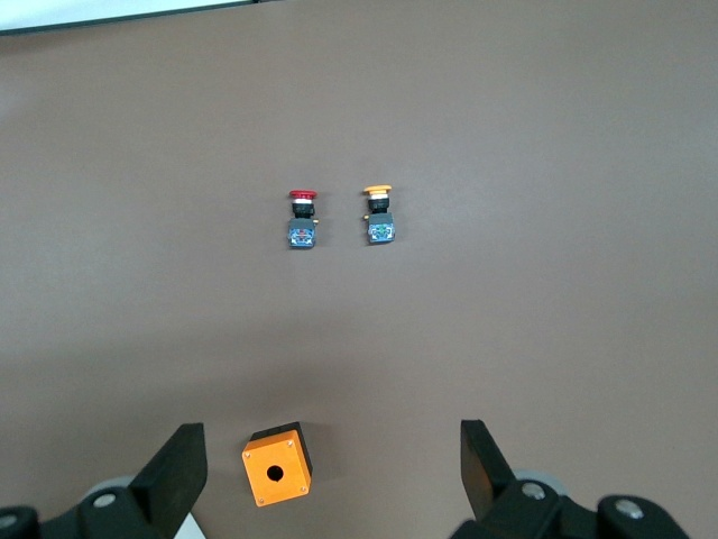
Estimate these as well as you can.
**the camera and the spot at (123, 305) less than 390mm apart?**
no

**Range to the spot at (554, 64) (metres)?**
0.610m, roughly.

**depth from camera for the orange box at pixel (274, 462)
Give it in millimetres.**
It's roughly 569mm from the lens.

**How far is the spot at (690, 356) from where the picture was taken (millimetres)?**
630mm from the camera.

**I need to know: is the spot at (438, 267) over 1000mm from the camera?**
no

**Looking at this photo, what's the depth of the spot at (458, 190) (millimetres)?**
It's roughly 617mm from the lens.

